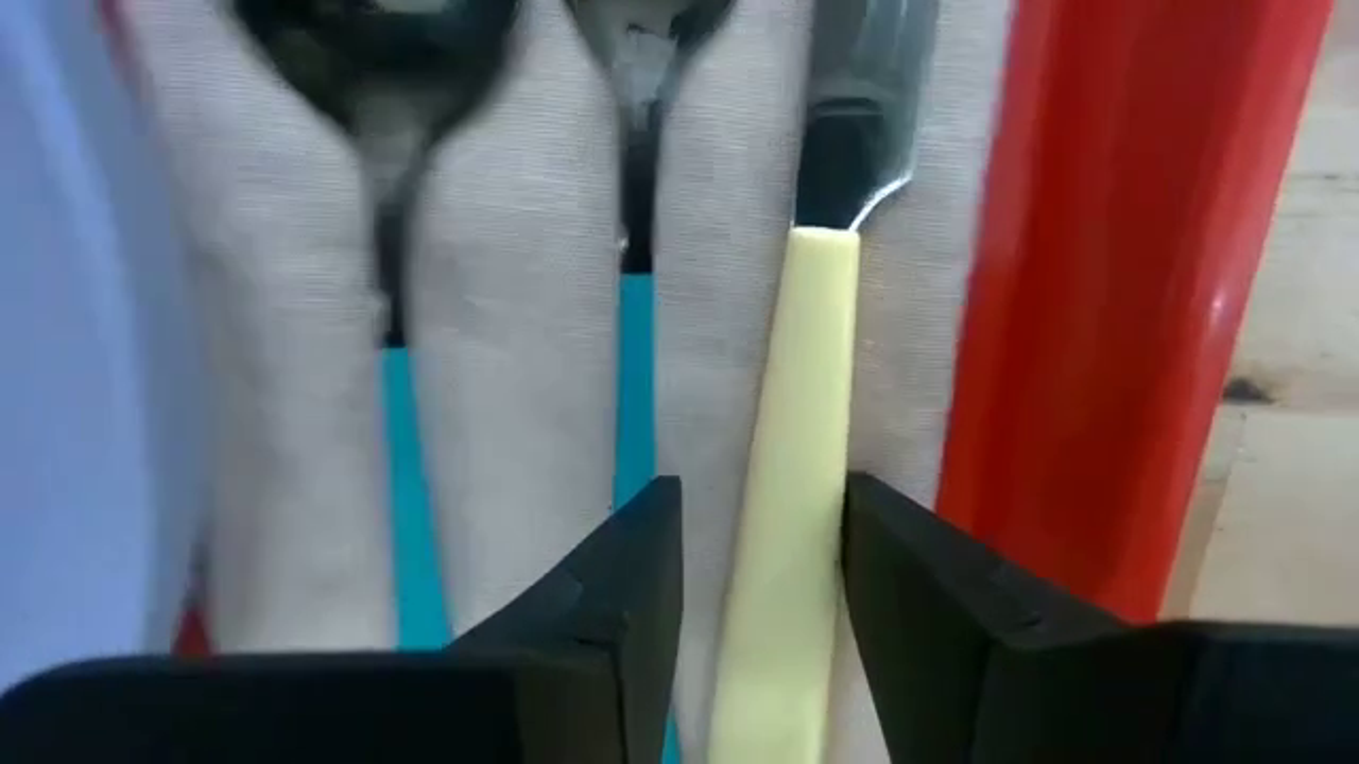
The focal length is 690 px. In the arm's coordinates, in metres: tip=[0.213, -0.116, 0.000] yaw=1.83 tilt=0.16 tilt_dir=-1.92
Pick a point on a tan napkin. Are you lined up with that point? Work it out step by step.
Tan napkin: pixel (523, 340)
Where the gripper would land: (759, 502)
Error right in the picture ≈ -0.039 m
Error up in the picture ≈ 0.024 m
Picture right, in the arm's axes = (cos(yaw), sin(yaw)) = (cos(1.83), sin(1.83)) = (-0.256, 0.967)
Picture up, in the arm's axes = (-sin(yaw), cos(yaw)) = (-0.967, -0.256)
Move = error right · picture right + error up · picture up = -0.039 · (-0.256, 0.967) + 0.024 · (-0.967, -0.256) = (-0.013, -0.044) m
Goal = tip + move = (0.213, -0.116) + (-0.013, -0.044) = (0.200, -0.160) m
Distance to move = √((-0.013)² + (-0.044)²) = 0.046 m
Lined up (within 0.02 m)? 0.046 ≥ 0.02, so no
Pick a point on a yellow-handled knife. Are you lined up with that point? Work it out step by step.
Yellow-handled knife: pixel (801, 404)
Where the gripper would land: (759, 502)
Error right in the picture ≈ 0.006 m
Error up in the picture ≈ 0.018 m
Picture right, in the arm's axes = (cos(yaw), sin(yaw)) = (cos(1.83), sin(1.83)) = (-0.256, 0.967)
Picture up, in the arm's axes = (-sin(yaw), cos(yaw)) = (-0.967, -0.256)
Move = error right · picture right + error up · picture up = 0.006 · (-0.256, 0.967) + 0.018 · (-0.967, -0.256) = (-0.019, 0.001) m
Goal = tip + move = (0.213, -0.116) + (-0.019, 0.001) = (0.194, -0.115) m
Distance to move = √((-0.019)² + 0.001²) = 0.019 m
Lined up (within 0.02 m)? 0.019 < 0.02, so yes
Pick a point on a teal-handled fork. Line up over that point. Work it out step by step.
Teal-handled fork: pixel (631, 383)
Where the gripper would land: (759, 502)
Error right in the picture ≈ -0.021 m
Error up in the picture ≈ 0.017 m
Picture right, in the arm's axes = (cos(yaw), sin(yaw)) = (cos(1.83), sin(1.83)) = (-0.256, 0.967)
Picture up, in the arm's axes = (-sin(yaw), cos(yaw)) = (-0.967, -0.256)
Move = error right · picture right + error up · picture up = -0.021 · (-0.256, 0.967) + 0.017 · (-0.967, -0.256) = (-0.011, -0.025) m
Goal = tip + move = (0.213, -0.116) + (-0.011, -0.025) = (0.202, -0.141) m
Distance to move = √((-0.011)² + (-0.025)²) = 0.027 m
Already lined up (within 0.02 m)? 0.027 ≥ 0.02, so no
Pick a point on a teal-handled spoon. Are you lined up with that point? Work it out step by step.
Teal-handled spoon: pixel (398, 425)
Where the gripper would land: (759, 502)
Error right in the picture ≈ -0.061 m
Error up in the picture ≈ 0.009 m
Picture right, in the arm's axes = (cos(yaw), sin(yaw)) = (cos(1.83), sin(1.83)) = (-0.256, 0.967)
Picture up, in the arm's axes = (-sin(yaw), cos(yaw)) = (-0.967, -0.256)
Move = error right · picture right + error up · picture up = -0.061 · (-0.256, 0.967) + 0.009 · (-0.967, -0.256) = (0.007, -0.061) m
Goal = tip + move = (0.213, -0.116) + (0.007, -0.061) = (0.220, -0.177) m
Distance to move = √(0.007² + (-0.061)²) = 0.061 m
Lined up (within 0.02 m)? 0.061 ≥ 0.02, so no
